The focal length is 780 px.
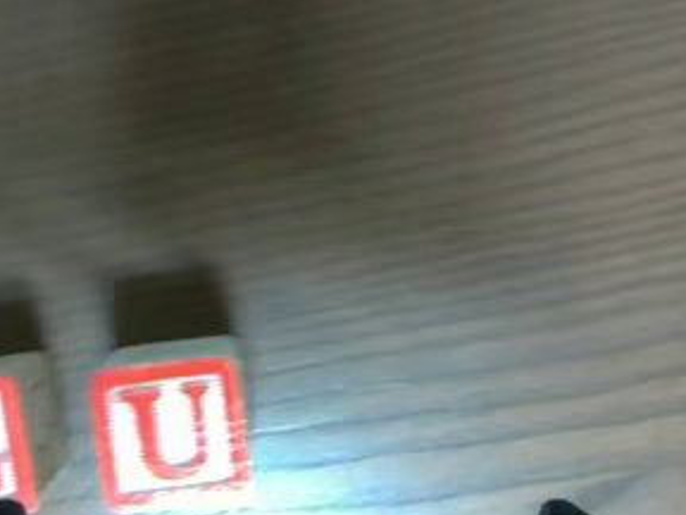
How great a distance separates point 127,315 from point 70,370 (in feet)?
0.062

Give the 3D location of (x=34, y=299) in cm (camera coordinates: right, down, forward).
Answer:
(-7.3, 1.0, 17.8)

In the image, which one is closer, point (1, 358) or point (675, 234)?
point (1, 358)

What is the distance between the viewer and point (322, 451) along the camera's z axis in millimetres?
188

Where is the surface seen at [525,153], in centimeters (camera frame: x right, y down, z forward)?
(4.3, -2.5, 19.2)

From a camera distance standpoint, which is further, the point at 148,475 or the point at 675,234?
the point at 675,234

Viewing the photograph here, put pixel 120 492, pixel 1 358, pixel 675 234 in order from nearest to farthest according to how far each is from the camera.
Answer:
pixel 120 492 < pixel 1 358 < pixel 675 234

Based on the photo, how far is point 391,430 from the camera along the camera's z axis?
19.0 cm

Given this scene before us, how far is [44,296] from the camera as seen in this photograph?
17.8 cm

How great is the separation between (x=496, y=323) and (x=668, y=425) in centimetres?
5.1

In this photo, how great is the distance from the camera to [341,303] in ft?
0.615

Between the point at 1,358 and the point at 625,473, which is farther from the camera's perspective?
the point at 625,473

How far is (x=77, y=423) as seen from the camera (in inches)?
7.09

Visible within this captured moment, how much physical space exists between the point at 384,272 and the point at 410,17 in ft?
0.200

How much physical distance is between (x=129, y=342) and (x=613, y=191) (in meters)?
0.123

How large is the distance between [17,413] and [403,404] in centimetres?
9.0

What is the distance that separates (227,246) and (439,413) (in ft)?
0.216

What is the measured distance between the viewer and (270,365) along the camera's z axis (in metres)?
0.186

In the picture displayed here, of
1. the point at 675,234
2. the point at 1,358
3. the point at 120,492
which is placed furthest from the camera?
the point at 675,234

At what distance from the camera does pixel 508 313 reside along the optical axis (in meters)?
0.193

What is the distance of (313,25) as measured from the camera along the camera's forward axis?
0.605 ft

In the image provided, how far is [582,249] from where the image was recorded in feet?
0.639

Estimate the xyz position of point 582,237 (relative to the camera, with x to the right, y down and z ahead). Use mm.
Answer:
(58, -5, 195)
